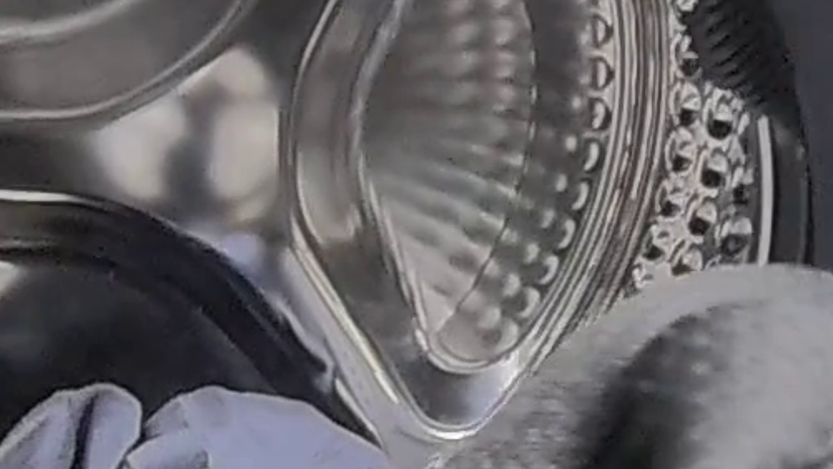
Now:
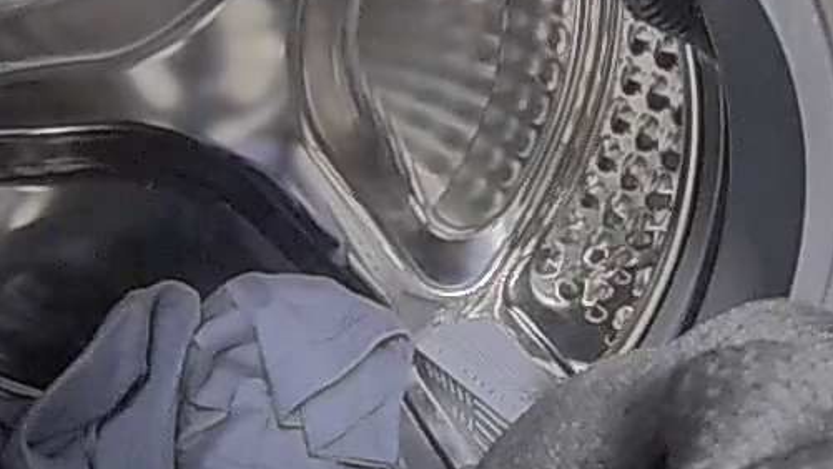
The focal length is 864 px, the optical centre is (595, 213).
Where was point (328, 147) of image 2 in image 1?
[320, 253]
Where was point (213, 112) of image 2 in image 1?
[194, 202]
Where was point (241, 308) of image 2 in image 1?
[193, 428]
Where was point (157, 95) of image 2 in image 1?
[130, 172]
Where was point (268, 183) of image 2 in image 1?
[247, 288]
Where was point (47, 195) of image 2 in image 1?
[4, 274]
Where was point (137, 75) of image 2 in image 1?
[108, 142]
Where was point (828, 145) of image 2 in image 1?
out of view
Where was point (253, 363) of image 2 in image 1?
out of view
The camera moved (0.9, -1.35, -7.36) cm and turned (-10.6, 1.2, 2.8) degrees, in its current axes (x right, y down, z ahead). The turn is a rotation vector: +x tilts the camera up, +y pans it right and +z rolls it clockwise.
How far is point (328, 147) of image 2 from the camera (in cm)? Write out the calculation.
In image 1: (320, 253)
Lens distortion: small
Corrected for the turn = (320, 253) rotated by (10.6, -1.2, -2.8) degrees = (296, 106)
Disparity in y = 106 - 147 = -41 px
Pixels from centre = 106 - 213 = -107 px
Depth = (focal length * move down - pixels from centre * move ahead) / disparity = (864 * (-1.35) - (-107) * (-7.36)) / (-41) = (-1166.4 - 787.52) / (-41) = -1953.92 / (-41) = 47.7 cm
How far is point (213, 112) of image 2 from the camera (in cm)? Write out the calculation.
In image 1: (194, 202)
Lens distortion: too large to triangulate
Estimated depth ≈ 43.9 cm
